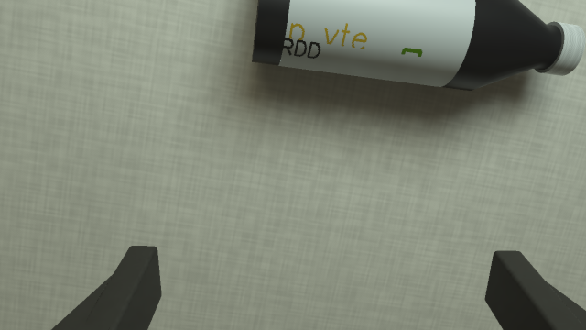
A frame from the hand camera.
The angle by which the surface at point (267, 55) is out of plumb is 30 degrees.
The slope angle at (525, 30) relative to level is 28 degrees.
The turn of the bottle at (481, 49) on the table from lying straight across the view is 7 degrees.
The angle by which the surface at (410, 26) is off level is 5 degrees.
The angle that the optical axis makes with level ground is 76 degrees.
